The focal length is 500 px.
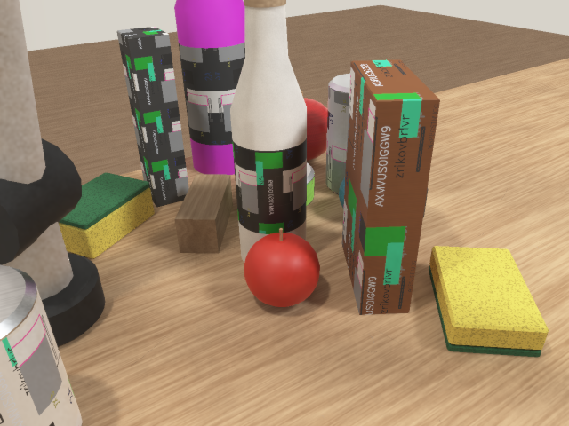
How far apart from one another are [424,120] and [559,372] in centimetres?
19.4

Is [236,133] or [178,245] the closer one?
[236,133]

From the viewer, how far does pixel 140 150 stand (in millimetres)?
530

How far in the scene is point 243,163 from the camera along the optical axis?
38.9 cm

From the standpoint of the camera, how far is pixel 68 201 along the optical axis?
1.147 ft

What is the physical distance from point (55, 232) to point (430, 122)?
0.866 ft

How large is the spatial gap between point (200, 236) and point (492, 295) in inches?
9.76

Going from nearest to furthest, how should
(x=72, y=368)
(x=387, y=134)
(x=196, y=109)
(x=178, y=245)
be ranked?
(x=387, y=134), (x=72, y=368), (x=178, y=245), (x=196, y=109)

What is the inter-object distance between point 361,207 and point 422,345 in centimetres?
10.9

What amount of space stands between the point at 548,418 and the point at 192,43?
1.500ft

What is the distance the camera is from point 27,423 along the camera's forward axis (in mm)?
246

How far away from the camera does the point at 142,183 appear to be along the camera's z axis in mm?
501

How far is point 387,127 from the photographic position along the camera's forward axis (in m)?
0.31

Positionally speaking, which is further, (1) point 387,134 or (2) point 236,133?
(2) point 236,133

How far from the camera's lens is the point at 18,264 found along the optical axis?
33.5 cm

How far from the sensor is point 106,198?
1.558ft

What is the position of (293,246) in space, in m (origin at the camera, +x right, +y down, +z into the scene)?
(0.007, 0.025, 0.373)

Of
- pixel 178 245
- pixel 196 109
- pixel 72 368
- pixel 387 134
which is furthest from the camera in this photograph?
pixel 196 109

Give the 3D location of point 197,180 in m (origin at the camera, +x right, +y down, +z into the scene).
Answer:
(-0.089, -0.033, 0.508)

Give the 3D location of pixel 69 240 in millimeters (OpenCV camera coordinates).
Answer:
(-196, 26, 454)

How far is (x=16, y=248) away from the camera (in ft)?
1.01

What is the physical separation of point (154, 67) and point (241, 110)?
5.83 inches
